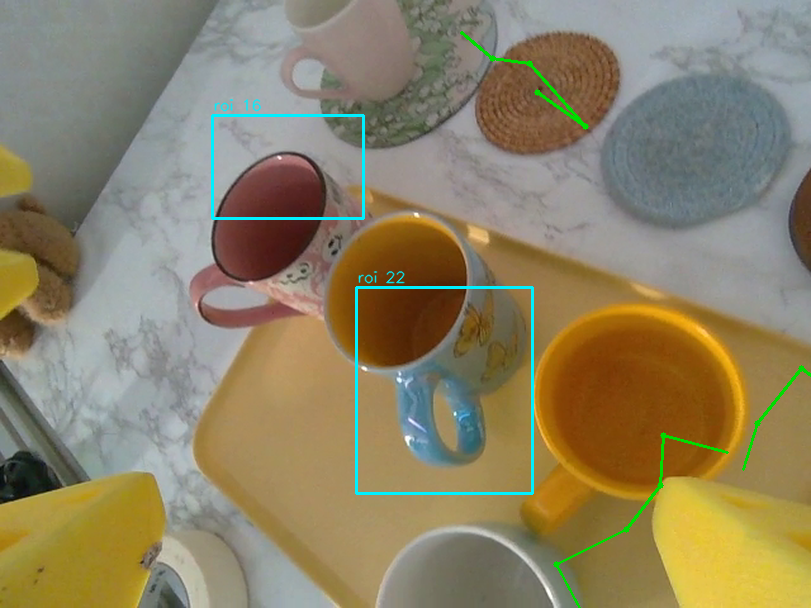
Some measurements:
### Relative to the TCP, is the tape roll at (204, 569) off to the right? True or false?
false

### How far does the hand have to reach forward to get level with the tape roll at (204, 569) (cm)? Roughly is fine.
17

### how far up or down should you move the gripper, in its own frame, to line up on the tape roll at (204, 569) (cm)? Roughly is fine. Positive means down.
24

